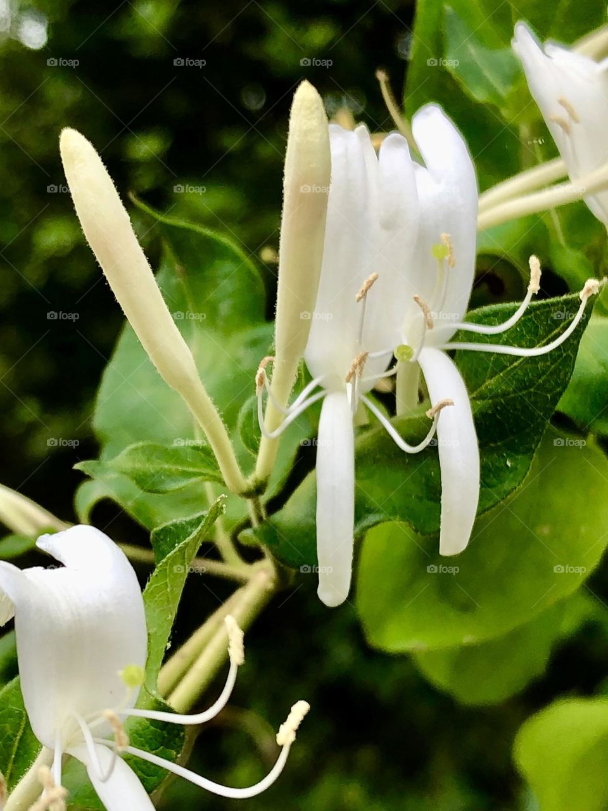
### Looking at this photo, would you say the pale green stem at [220, 642] is nearer to the camera than the elongated white bud at [298, 253]? (Y/N)
N

### how far away is the white petal at [344, 253] from the camera in this shot
Report lengths in cm. Use a full sentence.
The camera sees the white petal at [344, 253] at a depth of 11.2 cm.

### what is distance between the dark green leaf at [496, 424] and the elongated white bud at [298, 253]
Report lengths in cm. Use a full sentence.
As the crow flies, the dark green leaf at [496, 424] to the elongated white bud at [298, 253] is 2.9 cm.

### The pale green stem at [220, 642] is how far from the white petal at [344, 253], in cm? Use a full sentence.
The 3D distance between the white petal at [344, 253] and the pale green stem at [220, 642] comes to 4.6 cm.

### If you measured straight from the point at [503, 106] to the stamen at [532, 350] with a ruler, what would you get, in cm? Use a full sentence.
A string stretched from the point at [503, 106] to the stamen at [532, 350] would measure 4.4 cm.

